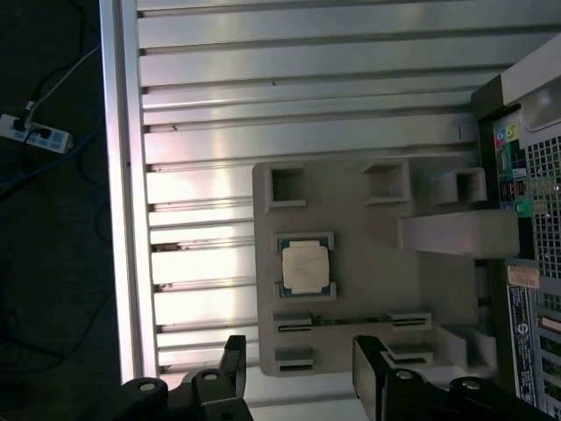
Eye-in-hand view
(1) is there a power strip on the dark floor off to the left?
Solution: yes, there's a power strip down there with cables by it.
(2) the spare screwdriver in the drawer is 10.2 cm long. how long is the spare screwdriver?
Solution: the spare screwdriver is 10.2 cm long.
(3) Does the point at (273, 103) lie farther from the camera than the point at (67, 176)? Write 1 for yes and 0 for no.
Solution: 0
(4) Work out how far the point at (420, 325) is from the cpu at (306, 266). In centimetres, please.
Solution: ~11.7 cm
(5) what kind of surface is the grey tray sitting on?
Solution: it's on a shiny, ribbed metal tabletop.
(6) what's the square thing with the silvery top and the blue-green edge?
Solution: that's a computer processor chip.
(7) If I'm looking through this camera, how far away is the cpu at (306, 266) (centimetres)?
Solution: ~32.2 cm
